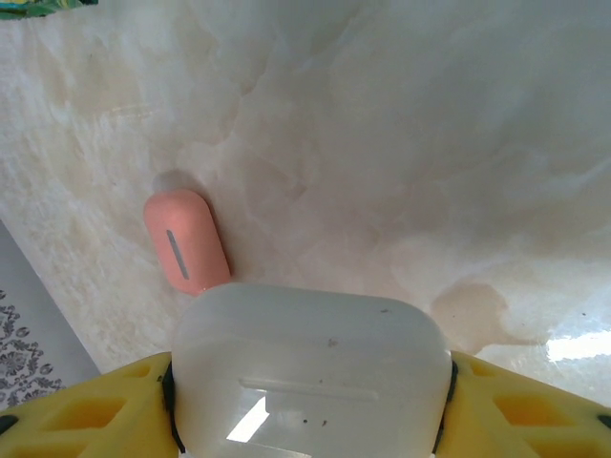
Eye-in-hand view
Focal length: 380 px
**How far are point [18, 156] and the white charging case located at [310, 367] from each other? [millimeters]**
~395 millimeters.

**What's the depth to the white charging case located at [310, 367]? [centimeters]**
~7.1 centimeters.

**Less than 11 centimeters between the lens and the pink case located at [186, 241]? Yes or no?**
No.

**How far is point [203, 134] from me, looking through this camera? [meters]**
~0.171 meters.

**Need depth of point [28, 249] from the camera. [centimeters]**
~46.9 centimeters.

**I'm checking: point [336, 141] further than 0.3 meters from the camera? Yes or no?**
No.

